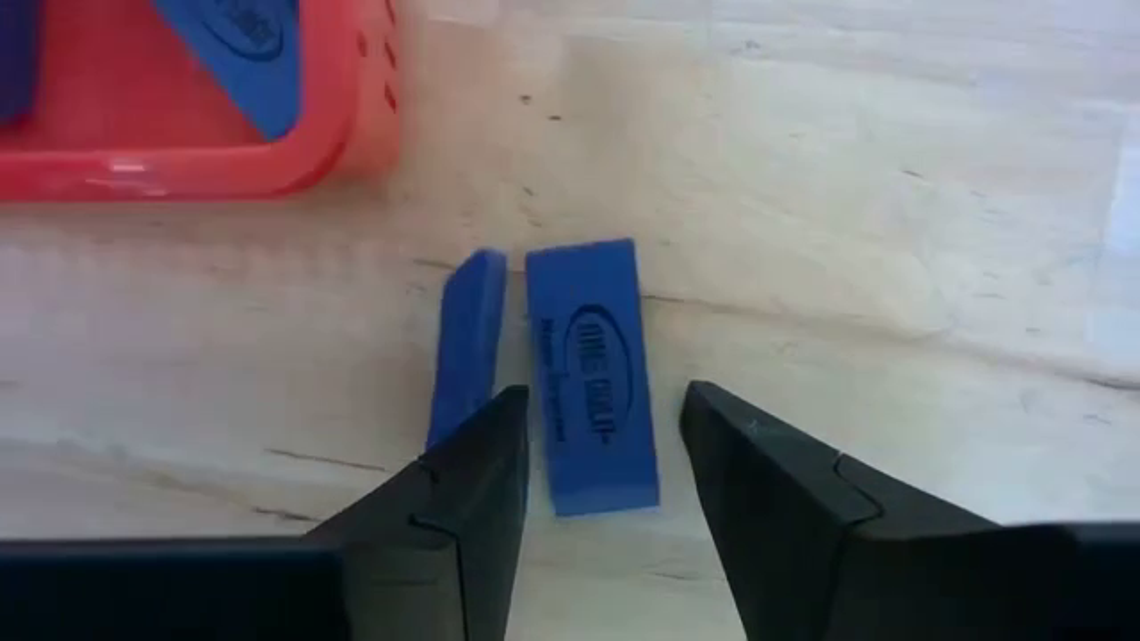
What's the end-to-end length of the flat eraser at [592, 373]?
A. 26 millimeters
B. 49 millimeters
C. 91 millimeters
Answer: B
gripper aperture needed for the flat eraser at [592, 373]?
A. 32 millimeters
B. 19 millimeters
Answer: B
